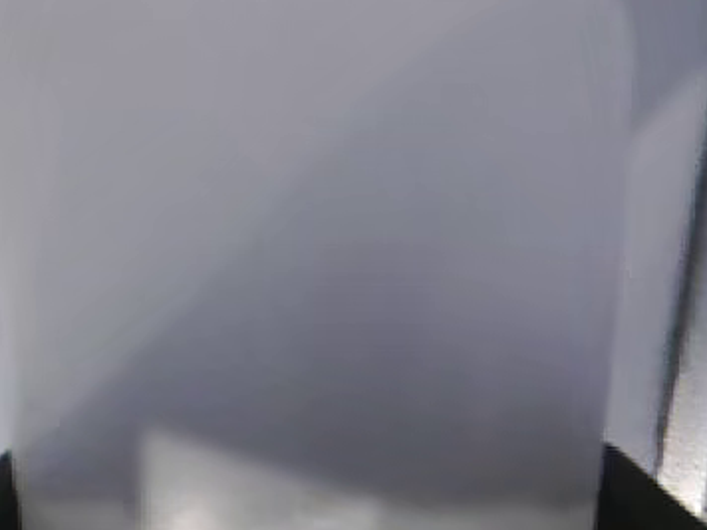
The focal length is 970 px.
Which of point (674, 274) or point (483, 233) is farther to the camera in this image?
point (674, 274)

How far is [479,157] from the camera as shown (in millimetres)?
97

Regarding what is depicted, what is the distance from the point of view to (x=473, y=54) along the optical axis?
9.4 centimetres

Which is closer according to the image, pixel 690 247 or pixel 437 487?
pixel 437 487

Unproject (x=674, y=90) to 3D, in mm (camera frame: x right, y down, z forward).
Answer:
(55, -30, 172)

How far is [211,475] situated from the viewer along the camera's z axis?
105mm

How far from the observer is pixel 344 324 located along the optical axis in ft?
0.331

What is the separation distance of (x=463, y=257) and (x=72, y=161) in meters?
0.040

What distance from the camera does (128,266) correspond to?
0.098 meters

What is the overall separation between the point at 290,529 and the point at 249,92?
0.048m

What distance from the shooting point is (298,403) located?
0.103 meters

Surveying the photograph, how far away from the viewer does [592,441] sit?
0.115 meters

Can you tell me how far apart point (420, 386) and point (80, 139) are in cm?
4.3

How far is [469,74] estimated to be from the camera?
0.095 meters

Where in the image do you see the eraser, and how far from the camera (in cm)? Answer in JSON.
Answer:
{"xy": [314, 352], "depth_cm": 10.2}

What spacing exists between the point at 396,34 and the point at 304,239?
2.2 cm

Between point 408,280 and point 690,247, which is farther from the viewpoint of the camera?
point 690,247

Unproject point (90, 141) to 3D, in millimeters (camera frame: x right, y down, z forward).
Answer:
(-25, -12, 94)
